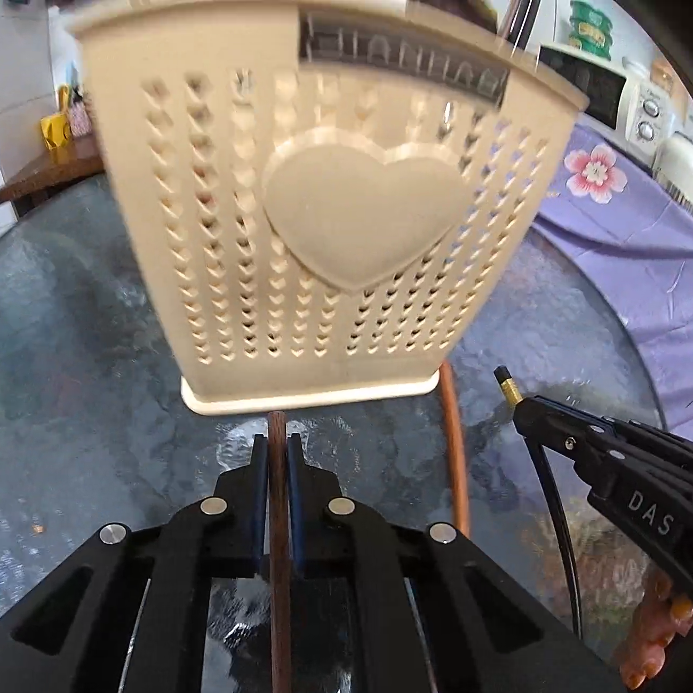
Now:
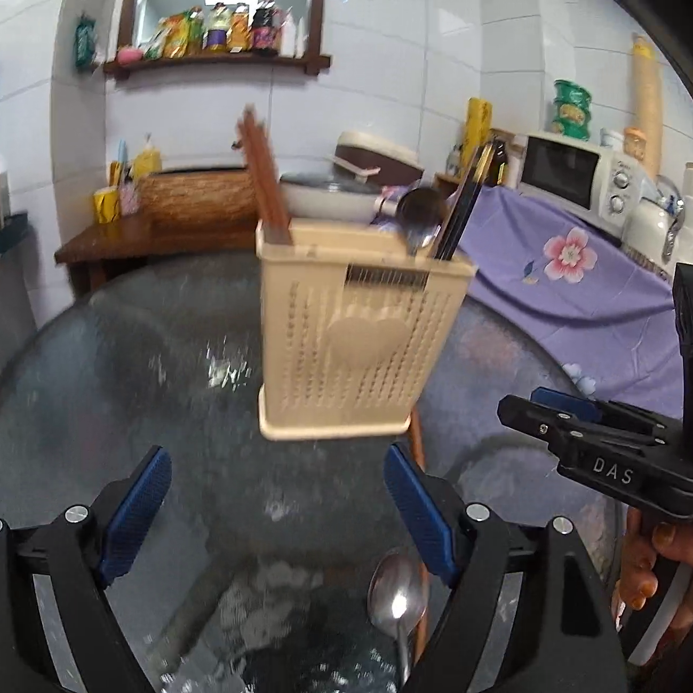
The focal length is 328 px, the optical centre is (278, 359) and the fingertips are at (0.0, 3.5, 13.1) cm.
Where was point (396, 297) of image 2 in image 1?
[436, 120]
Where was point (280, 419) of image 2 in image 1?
[203, 380]
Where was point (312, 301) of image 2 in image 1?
[210, 102]
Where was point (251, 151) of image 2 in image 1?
out of view
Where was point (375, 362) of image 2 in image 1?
[392, 264]
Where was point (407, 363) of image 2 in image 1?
[456, 266]
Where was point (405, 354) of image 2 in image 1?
[454, 248]
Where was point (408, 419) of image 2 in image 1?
[437, 371]
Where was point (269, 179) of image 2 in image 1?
out of view
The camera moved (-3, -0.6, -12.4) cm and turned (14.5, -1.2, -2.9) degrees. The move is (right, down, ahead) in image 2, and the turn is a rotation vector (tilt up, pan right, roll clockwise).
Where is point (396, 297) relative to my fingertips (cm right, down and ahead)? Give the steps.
In image 1: (436, 120)
Lens distortion: too large to triangulate
Depth by eye ≈ 18.8 cm
Right of the camera ≈ 7.1 cm
Down from the camera ≈ -3.8 cm
Offset = (right, down, depth) - fingertips = (7.1, -3.8, 18.8) - (0.0, 3.5, 13.1) = (7.1, -7.3, 5.7) cm
Between the fingers? no
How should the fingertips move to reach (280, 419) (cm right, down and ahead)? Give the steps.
In image 1: (203, 380)
Lens distortion: small
Corrected for the turn = (203, 380) rotated by (-14.5, 1.2, 2.9) degrees = (204, 462)
Shift in x = 204 - 280 = -76 px
Pixels from centre = 204 - 278 = -74 px
Depth = (focal length × move right - pixels from centre × move ahead) / shift = (328 × (-3) - (-74) × (-12.4)) / (-76) = (-984 - 917.6) / (-76) = -1901.6 / (-76) = 25.0 cm
Right of the camera = (x - centre x) × depth / focal length = (280 - 278) × 25.0 / 328 = 0.2 cm
Down from the camera = (y - centre y) × depth / focal length = (419 - 359) × 25.0 / 328 = 4.6 cm
Offset = (right, down, depth) - fingertips = (0.2, 4.6, 25.0) - (0.0, 3.5, 13.1) = (0.2, 1.1, 11.9) cm
Between the fingers? no
